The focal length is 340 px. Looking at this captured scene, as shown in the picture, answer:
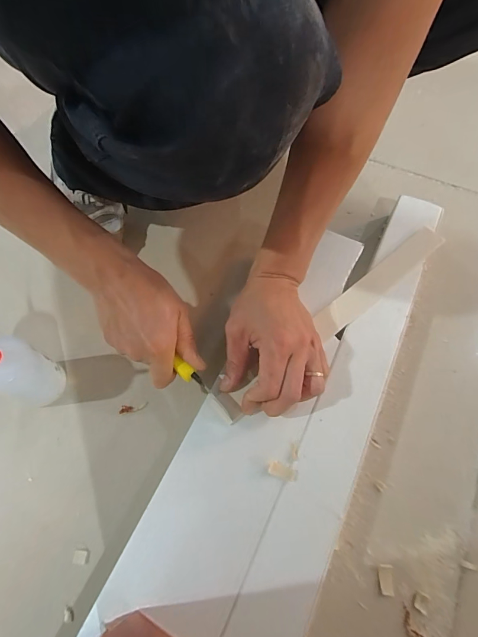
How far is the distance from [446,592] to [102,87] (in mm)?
465

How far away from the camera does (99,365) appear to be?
41.3cm

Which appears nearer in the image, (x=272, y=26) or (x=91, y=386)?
(x=272, y=26)

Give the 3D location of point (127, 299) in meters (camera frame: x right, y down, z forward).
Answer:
(-0.105, -0.017, 0.322)

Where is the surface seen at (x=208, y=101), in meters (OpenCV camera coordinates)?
(-0.014, -0.102, 0.162)

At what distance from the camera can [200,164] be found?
182 millimetres

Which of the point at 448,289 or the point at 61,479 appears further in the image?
the point at 448,289

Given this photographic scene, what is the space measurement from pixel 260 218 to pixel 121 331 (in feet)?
0.90

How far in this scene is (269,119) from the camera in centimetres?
17.6

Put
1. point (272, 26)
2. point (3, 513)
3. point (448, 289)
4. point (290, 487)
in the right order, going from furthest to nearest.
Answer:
1. point (448, 289)
2. point (3, 513)
3. point (290, 487)
4. point (272, 26)

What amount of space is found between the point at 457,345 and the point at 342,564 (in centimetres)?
27.3

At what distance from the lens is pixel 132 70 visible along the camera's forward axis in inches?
6.56

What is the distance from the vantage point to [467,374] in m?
0.40

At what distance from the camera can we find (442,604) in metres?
0.30

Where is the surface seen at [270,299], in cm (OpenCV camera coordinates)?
(3.0, -1.8, 33.0)

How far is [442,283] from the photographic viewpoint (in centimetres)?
44.8

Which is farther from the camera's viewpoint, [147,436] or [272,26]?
[147,436]

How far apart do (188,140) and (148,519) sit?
30.8 centimetres

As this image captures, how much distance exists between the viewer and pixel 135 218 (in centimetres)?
49.4

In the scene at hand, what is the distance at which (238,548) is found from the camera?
0.29 meters

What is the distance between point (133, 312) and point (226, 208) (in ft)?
0.85

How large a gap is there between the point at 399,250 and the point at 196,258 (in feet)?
0.86

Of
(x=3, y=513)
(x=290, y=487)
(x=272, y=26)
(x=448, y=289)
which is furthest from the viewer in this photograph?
(x=448, y=289)
